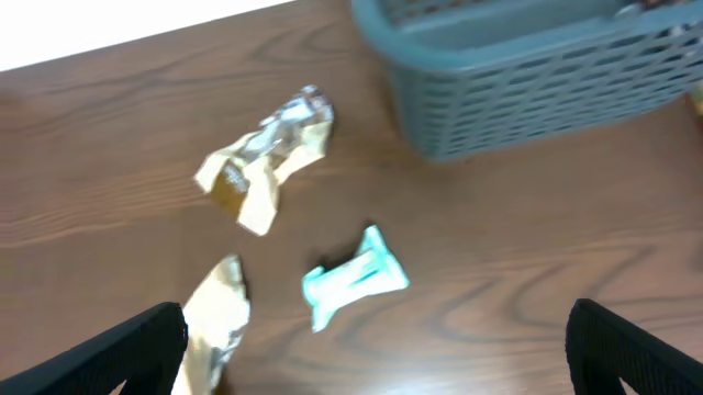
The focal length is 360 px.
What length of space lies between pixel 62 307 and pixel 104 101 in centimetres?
33.8

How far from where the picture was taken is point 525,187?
1.572 feet

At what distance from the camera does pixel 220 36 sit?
619mm

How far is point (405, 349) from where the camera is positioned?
1.430 feet

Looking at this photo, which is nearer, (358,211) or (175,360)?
(175,360)

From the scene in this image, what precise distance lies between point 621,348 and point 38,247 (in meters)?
0.707

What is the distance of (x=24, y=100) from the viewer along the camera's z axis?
0.627 metres

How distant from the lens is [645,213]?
452mm

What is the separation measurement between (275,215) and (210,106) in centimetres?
22.2

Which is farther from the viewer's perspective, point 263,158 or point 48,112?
point 48,112

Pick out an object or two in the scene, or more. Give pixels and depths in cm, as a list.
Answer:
- teal packet (354,278): 42.4 cm

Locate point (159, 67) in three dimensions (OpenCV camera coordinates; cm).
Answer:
(-33.7, -22.6, 61.4)

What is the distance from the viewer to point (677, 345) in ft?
1.328

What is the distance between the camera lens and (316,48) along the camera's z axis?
58.8 centimetres

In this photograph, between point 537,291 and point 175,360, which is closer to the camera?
point 175,360

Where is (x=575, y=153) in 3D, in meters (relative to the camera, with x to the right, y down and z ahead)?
(0.303, -0.061, 0.486)

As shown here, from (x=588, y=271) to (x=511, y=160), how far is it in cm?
16.9

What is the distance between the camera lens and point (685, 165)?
46.4 cm
